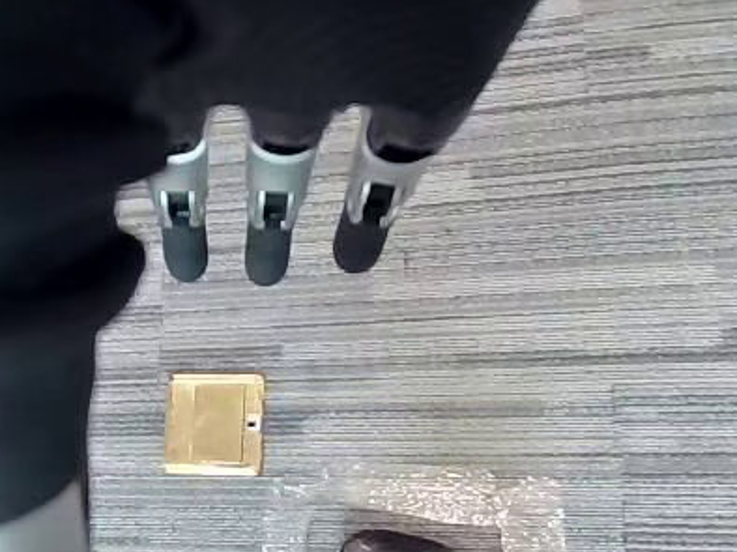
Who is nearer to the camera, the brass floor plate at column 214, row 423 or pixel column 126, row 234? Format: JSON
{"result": "pixel column 126, row 234"}
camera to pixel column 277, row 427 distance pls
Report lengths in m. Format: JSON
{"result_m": 0.587}
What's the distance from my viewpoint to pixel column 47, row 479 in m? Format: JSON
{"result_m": 0.053}
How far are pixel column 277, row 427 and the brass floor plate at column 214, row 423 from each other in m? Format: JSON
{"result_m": 0.070}
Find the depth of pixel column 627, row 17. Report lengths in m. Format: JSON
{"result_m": 0.727}
